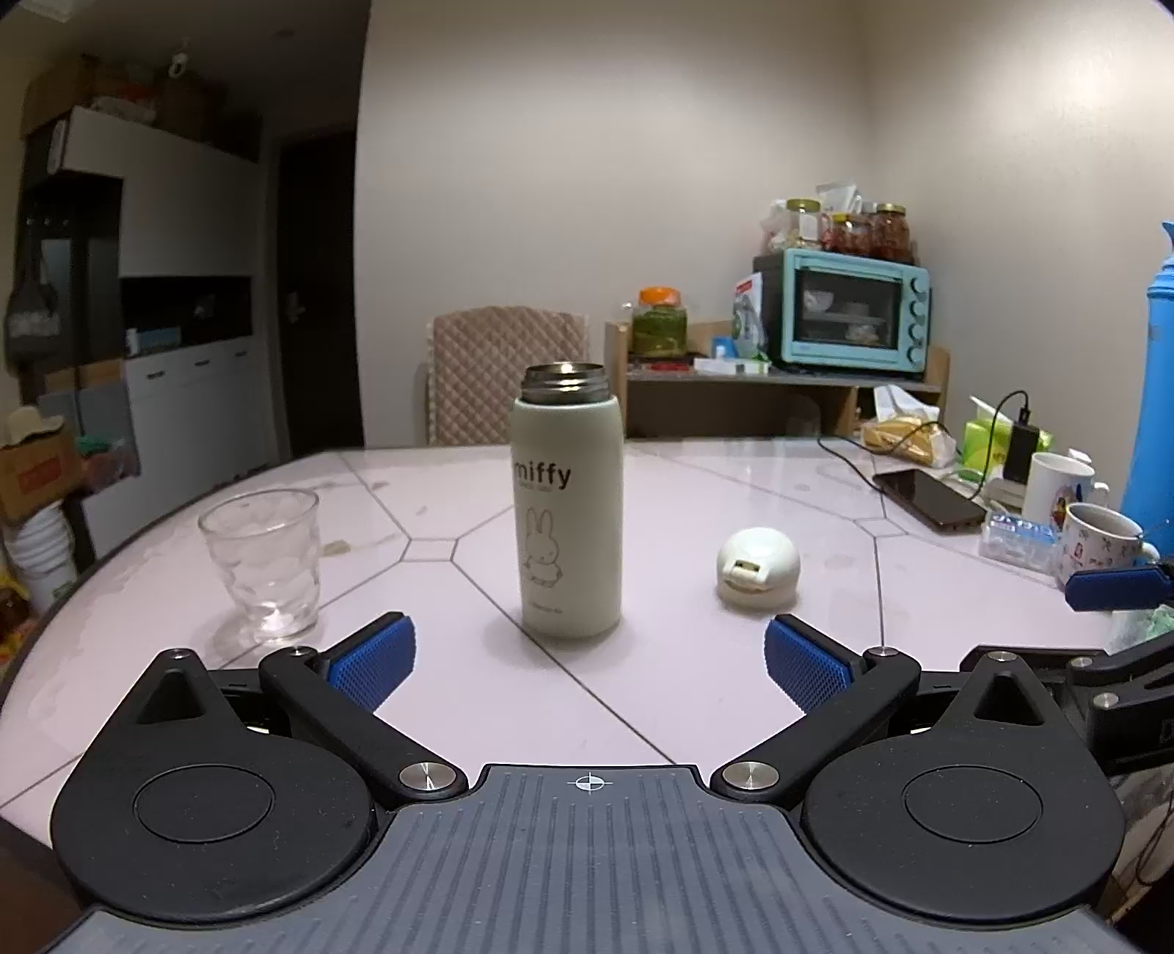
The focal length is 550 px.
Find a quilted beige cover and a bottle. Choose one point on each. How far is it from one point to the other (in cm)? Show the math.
Quilted beige cover: at (483, 352), depth ≈ 137.6 cm
Bottle: at (564, 419), depth ≈ 29.4 cm
Gap in the image plane ≈ 40.1 cm
Depth gap = 137.6 - 29.4 = 108.2 cm
Total distance = √(gap in the image plane² + depth gap²) = √(40.1² + 108.2²) = 115.4 cm
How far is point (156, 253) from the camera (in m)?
1.728
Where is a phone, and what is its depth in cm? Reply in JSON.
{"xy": [923, 494], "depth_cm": 54.7}
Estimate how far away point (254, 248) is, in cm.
256.3
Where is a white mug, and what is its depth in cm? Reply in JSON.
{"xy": [1057, 481], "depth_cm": 41.0}
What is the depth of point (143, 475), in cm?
175.9
